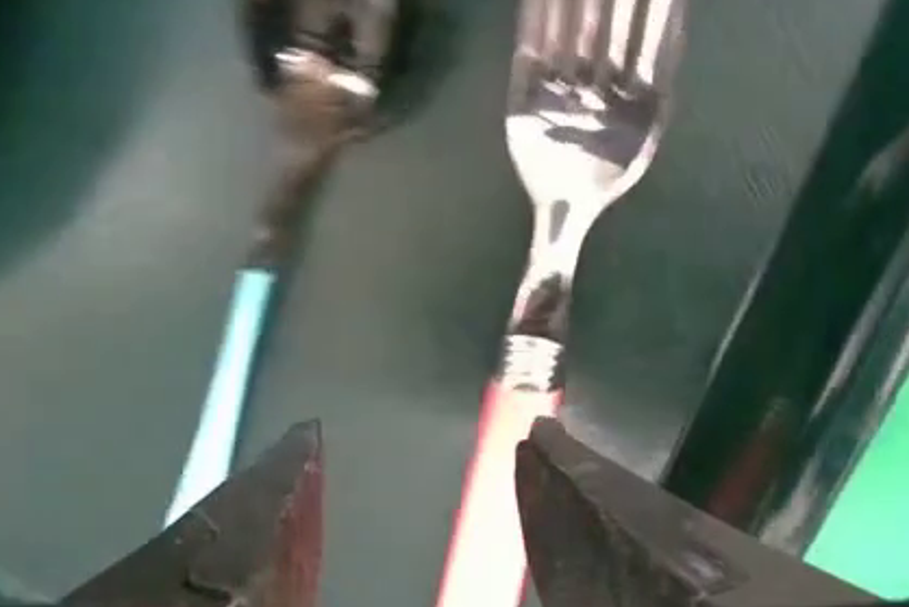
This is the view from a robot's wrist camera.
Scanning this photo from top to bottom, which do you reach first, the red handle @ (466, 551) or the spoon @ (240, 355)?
the spoon
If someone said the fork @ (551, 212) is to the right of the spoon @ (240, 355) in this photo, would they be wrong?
no
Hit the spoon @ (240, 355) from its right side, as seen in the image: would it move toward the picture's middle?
no
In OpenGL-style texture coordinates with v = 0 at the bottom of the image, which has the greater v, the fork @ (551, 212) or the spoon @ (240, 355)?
the fork
